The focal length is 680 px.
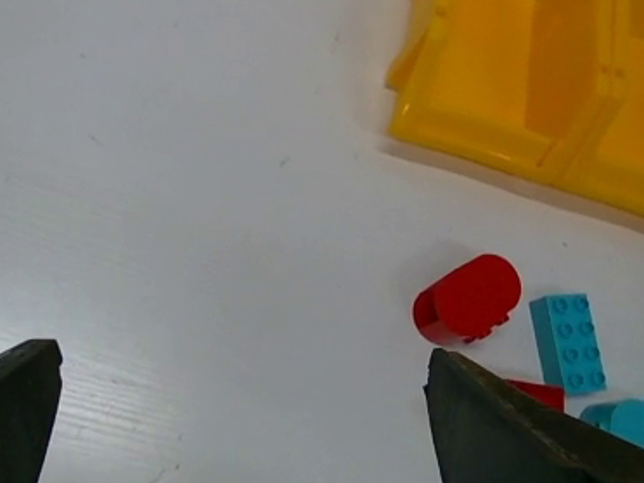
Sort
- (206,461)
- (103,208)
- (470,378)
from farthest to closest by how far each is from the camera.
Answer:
1. (103,208)
2. (206,461)
3. (470,378)

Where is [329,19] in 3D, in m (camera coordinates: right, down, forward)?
(0.004, -0.153, 0.483)

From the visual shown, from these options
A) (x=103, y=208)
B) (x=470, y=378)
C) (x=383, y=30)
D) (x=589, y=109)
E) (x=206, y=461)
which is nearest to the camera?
(x=470, y=378)

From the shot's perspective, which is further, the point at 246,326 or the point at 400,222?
the point at 400,222

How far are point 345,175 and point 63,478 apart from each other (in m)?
0.249

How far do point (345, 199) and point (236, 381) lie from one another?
0.137 metres

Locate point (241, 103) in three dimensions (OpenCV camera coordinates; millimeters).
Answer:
(-52, -88, 441)

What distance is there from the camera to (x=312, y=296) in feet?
1.358

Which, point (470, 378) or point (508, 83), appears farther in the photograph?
point (508, 83)

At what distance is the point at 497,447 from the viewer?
103mm

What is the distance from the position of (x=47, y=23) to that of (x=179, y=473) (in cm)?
28.4

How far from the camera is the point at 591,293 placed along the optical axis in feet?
1.571

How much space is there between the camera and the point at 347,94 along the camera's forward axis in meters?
0.468

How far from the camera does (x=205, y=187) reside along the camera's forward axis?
414mm

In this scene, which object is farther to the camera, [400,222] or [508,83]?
[508,83]

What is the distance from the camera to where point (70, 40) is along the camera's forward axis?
418mm

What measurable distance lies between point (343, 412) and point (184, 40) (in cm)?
25.6

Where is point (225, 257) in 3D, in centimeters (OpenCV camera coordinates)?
(-5.8, 1.0, 40.4)

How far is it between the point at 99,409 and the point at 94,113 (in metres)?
0.177

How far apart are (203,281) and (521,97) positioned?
273mm

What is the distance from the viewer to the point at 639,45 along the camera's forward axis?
1.848ft

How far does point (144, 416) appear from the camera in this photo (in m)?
0.361

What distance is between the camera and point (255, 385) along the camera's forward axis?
0.386 m
